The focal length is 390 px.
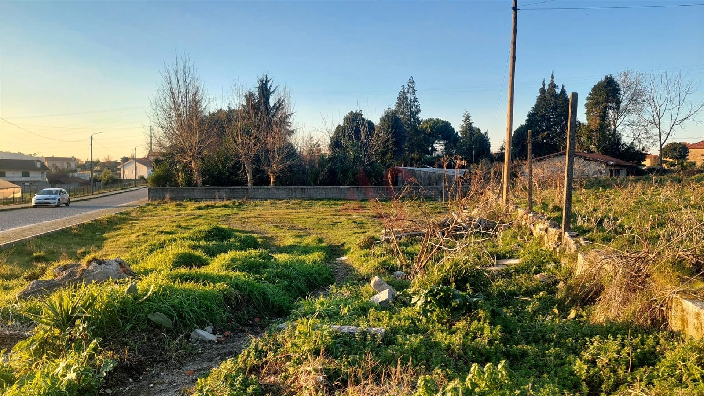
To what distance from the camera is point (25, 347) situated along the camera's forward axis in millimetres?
3707

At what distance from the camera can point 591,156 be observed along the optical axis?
30.0 metres

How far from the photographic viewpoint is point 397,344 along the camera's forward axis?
3711mm

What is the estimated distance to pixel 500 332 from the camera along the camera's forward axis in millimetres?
4012

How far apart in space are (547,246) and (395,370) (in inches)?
212

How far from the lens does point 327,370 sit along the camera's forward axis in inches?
129

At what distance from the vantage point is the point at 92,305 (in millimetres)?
4176

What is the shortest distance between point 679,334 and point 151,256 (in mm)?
8271

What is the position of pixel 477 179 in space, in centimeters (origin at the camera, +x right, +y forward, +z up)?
(288, 886, 42)

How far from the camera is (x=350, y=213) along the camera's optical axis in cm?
1702

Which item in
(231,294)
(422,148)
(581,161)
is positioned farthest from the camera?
(422,148)

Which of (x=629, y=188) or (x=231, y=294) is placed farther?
(x=629, y=188)

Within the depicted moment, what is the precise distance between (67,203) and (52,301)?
2675 cm

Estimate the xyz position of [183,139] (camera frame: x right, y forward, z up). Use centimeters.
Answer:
(-1085, 2483, 379)

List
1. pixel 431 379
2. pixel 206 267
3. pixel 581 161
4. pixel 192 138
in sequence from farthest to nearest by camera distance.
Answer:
pixel 581 161
pixel 192 138
pixel 206 267
pixel 431 379

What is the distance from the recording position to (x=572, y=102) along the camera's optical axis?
275 inches

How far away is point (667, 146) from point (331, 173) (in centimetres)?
3359

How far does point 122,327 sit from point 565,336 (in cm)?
470

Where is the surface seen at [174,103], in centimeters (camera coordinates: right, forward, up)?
(-1195, 2594, 633)

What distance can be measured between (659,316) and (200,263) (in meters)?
7.01

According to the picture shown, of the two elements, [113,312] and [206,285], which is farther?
[206,285]

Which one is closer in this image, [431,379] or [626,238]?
[431,379]

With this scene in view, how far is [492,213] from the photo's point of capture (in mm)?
9695
